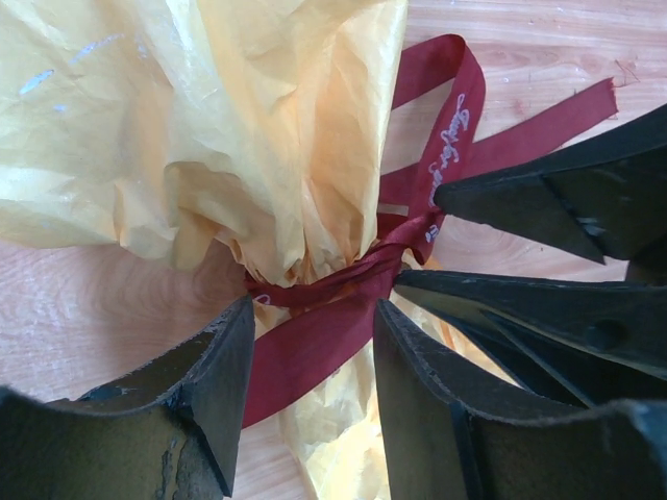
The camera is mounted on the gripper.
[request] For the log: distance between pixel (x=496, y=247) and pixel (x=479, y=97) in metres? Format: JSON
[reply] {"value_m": 0.088}
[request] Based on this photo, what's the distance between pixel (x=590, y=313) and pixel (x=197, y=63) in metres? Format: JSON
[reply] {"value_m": 0.110}
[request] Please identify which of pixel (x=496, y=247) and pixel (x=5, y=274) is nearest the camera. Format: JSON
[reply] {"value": "pixel (x=5, y=274)"}
